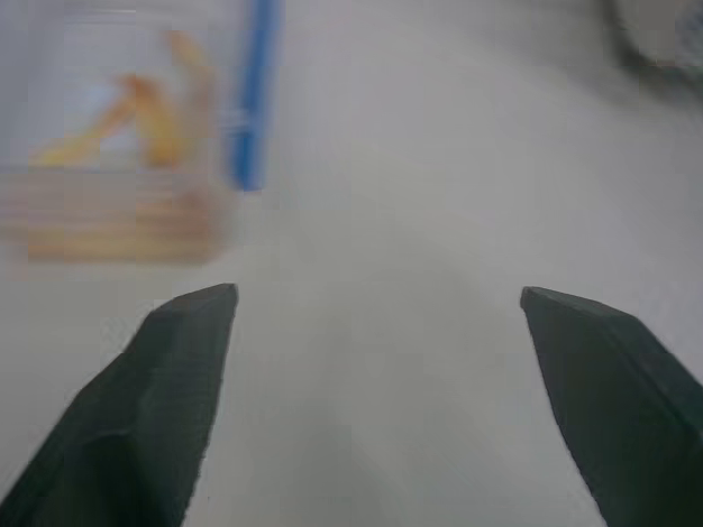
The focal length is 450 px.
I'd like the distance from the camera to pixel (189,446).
0.071 metres
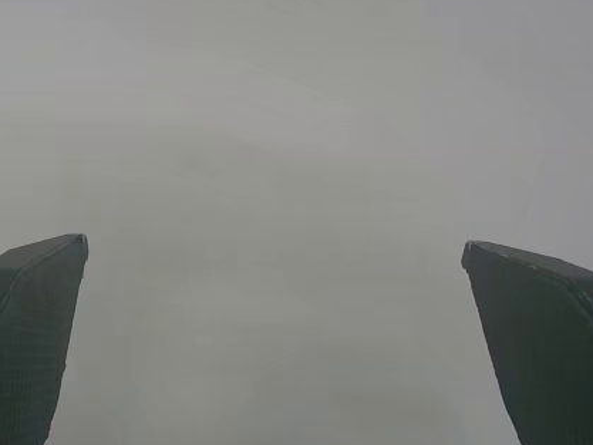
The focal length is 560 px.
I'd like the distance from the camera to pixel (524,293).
0.086 metres
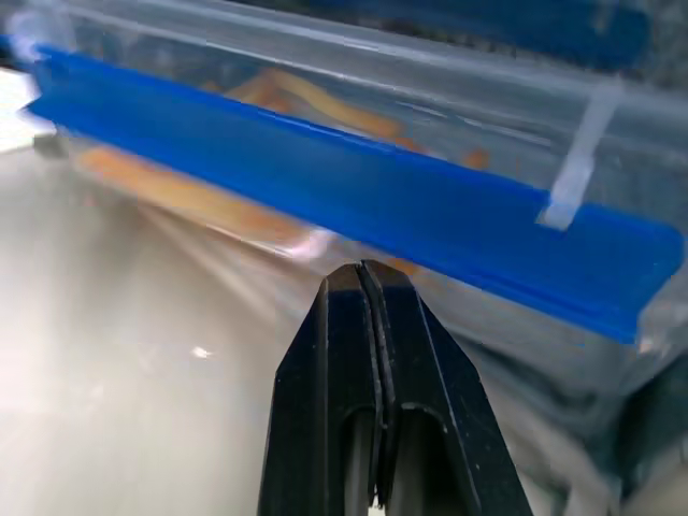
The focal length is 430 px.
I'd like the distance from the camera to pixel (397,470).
0.061 metres
